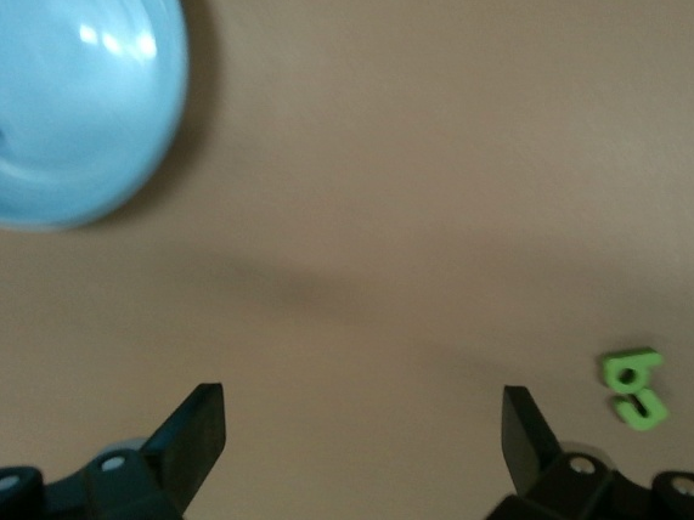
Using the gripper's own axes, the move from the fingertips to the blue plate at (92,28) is 16.4 cm left, 17.1 cm up and 12.2 cm forward.
